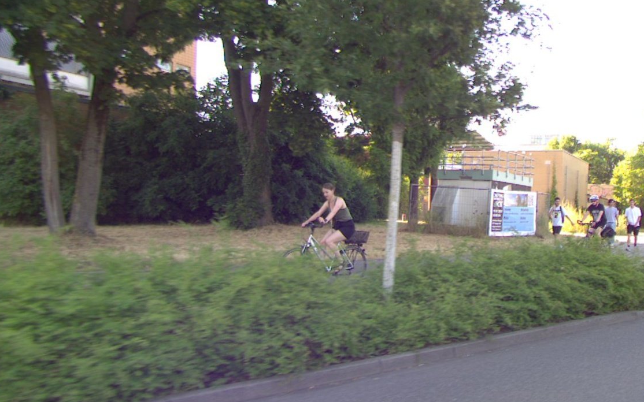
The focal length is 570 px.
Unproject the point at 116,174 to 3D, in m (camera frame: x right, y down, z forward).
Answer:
(-7.71, -0.96, 23.00)

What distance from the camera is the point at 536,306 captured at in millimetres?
6838

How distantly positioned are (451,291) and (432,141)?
9878mm

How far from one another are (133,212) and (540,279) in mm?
18568

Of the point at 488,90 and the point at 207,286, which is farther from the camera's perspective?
the point at 488,90

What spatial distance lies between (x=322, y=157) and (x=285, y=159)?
6.54ft

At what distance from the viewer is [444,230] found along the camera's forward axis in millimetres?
22038

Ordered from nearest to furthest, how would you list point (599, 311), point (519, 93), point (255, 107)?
1. point (519, 93)
2. point (599, 311)
3. point (255, 107)

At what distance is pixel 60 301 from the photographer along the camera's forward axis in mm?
4201

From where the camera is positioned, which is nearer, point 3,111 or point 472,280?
point 472,280

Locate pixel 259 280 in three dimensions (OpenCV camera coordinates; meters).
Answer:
(-0.49, 0.62, 4.70)

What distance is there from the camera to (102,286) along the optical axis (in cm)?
500

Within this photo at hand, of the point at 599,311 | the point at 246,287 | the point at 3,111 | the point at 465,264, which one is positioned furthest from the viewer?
the point at 3,111

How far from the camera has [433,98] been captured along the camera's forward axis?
6.27m

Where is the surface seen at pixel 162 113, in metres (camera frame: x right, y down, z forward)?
(-6.15, -3.29, 23.62)

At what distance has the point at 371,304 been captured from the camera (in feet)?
21.8

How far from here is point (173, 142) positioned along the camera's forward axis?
21759 millimetres

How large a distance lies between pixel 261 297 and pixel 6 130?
18.0 metres

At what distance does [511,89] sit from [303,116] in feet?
27.3

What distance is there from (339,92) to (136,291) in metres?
3.17

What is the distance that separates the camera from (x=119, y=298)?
4597 mm

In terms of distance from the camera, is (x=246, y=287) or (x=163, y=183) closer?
(x=246, y=287)

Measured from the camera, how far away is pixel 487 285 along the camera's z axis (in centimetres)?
662
